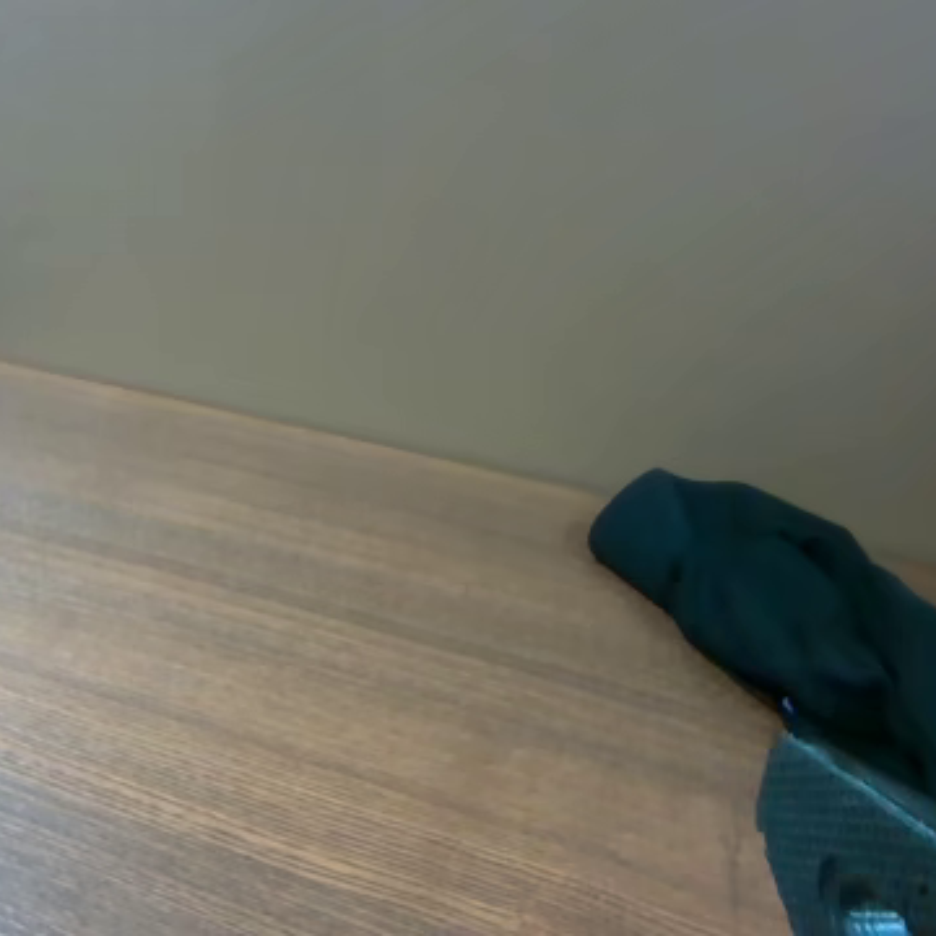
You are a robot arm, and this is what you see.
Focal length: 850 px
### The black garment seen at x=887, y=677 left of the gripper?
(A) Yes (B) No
(B)

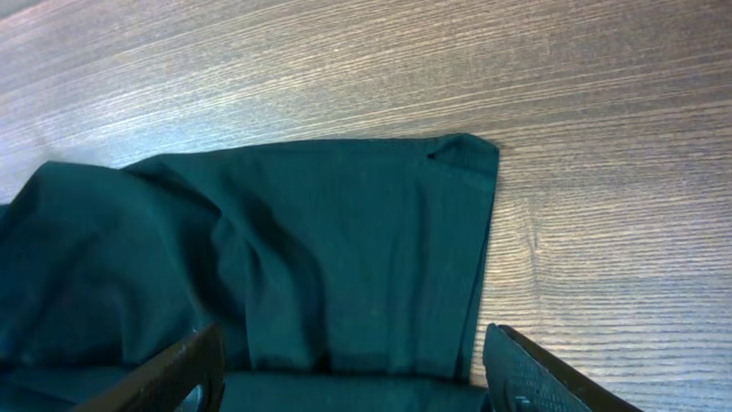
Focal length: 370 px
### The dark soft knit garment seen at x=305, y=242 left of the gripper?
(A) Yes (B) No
(A)

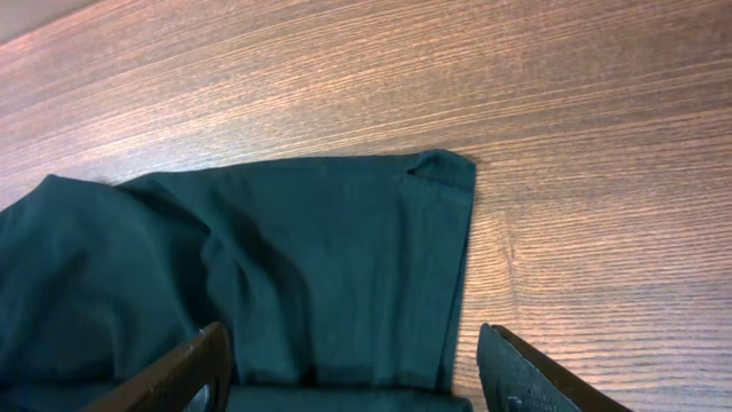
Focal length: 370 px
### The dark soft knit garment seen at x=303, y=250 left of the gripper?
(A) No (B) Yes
(B)

